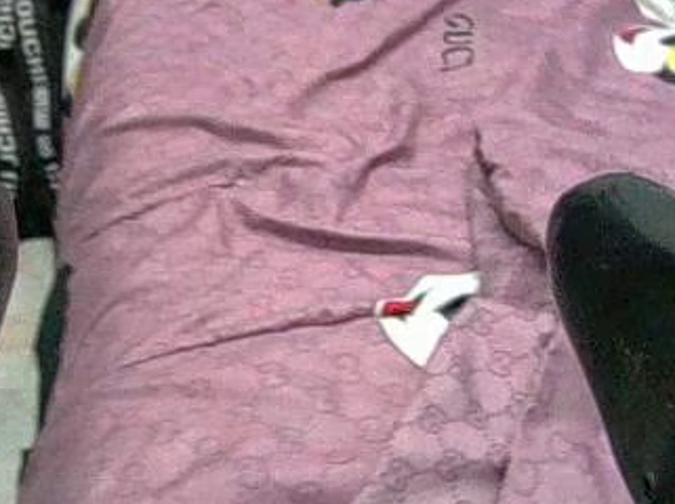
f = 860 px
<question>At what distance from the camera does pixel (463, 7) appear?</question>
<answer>26.8 in</answer>
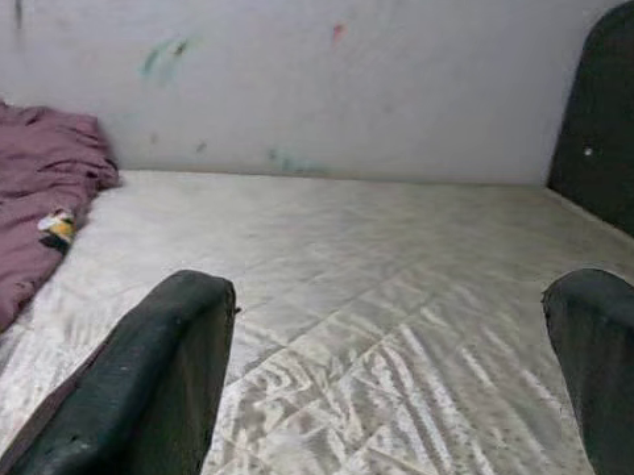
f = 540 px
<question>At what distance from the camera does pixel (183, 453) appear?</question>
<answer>3.0 in</answer>
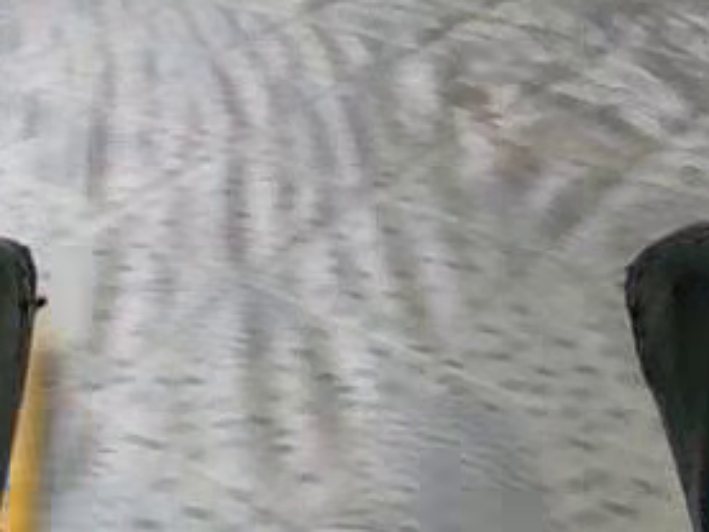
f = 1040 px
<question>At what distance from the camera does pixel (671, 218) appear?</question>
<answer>20.2 in</answer>
